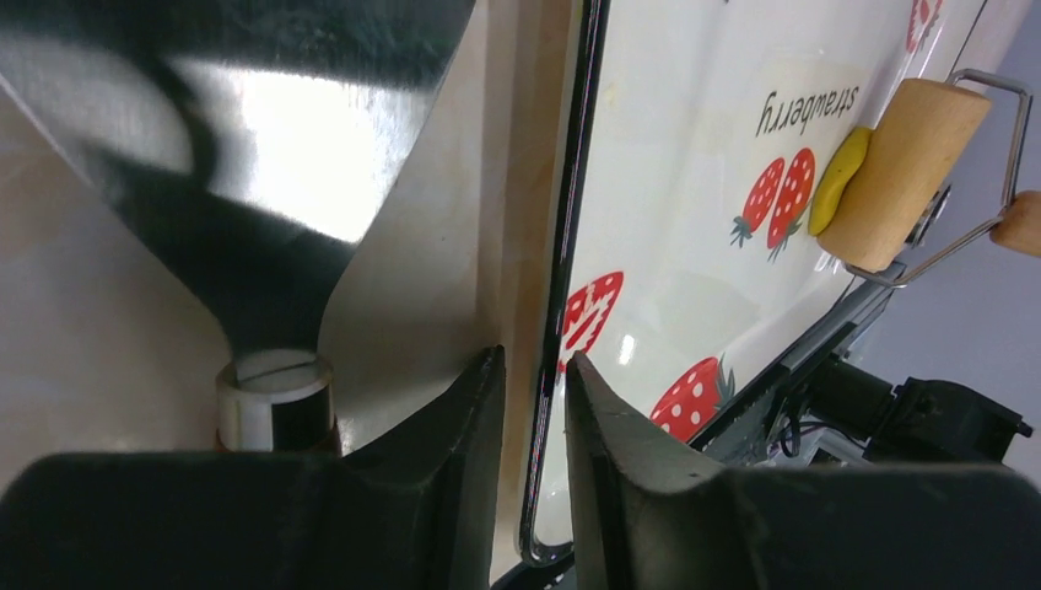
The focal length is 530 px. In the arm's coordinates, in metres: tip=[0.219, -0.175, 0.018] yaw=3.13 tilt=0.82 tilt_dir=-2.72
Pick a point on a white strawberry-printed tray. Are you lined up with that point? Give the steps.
White strawberry-printed tray: pixel (743, 80)
Going straight down, the gripper lands at: (529, 363)
Error right in the image ~ 0.103 m
Error up in the image ~ 0.063 m
Image right, in the arm's axes = (cos(yaw), sin(yaw)) = (cos(3.13), sin(3.13)) = (-1.000, 0.012)
Image up, in the arm's axes = (-sin(yaw), cos(yaw)) = (-0.012, -1.000)
Move = error right * image right + error up * image up = 0.103 * (-1.000, 0.012) + 0.063 * (-0.012, -1.000) = (-0.104, -0.062) m
Goal = tip + move = (0.219, -0.175) + (-0.104, -0.062) = (0.115, -0.237) m
Length of the move = sqrt((-0.104)**2 + (-0.062)**2) = 0.121 m
Lined up (within 0.02 m)? 0.121 >= 0.02, so no
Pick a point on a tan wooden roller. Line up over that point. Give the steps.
Tan wooden roller: pixel (934, 116)
Going straight down, the gripper lands at: (529, 363)
Error right in the image ~ 0.242 m
Error up in the image ~ 0.035 m
Image right, in the arm's axes = (cos(yaw), sin(yaw)) = (cos(3.13), sin(3.13)) = (-1.000, 0.012)
Image up, in the arm's axes = (-sin(yaw), cos(yaw)) = (-0.012, -1.000)
Move = error right * image right + error up * image up = 0.242 * (-1.000, 0.012) + 0.035 * (-0.012, -1.000) = (-0.242, -0.032) m
Goal = tip + move = (0.219, -0.175) + (-0.242, -0.032) = (-0.023, -0.207) m
Length of the move = sqrt((-0.242)**2 + (-0.032)**2) = 0.244 m
Already lined up (within 0.02 m)? 0.244 >= 0.02, so no
